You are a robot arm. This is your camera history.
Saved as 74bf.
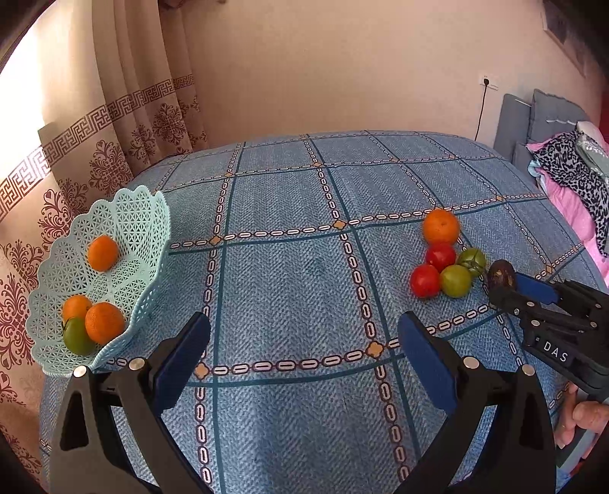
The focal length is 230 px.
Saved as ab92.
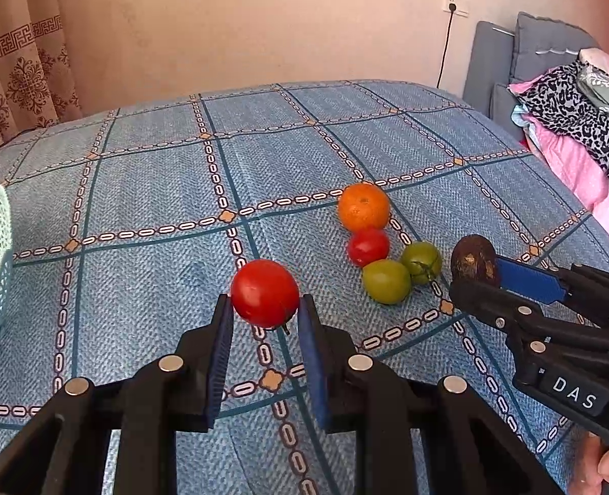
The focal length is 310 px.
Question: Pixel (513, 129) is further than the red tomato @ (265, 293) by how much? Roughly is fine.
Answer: 104 cm

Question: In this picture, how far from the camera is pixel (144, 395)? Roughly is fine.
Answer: 6 cm

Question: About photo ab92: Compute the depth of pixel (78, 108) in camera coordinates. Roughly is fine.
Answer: 75 cm

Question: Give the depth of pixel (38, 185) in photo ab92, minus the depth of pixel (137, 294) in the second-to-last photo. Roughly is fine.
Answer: 5 cm

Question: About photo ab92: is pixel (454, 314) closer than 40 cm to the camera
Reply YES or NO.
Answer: YES

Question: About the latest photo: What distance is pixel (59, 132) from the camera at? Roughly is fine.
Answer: 32 cm

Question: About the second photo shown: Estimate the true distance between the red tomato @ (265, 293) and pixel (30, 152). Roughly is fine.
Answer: 40 cm

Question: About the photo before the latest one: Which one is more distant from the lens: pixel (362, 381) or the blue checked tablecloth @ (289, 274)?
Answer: the blue checked tablecloth @ (289, 274)

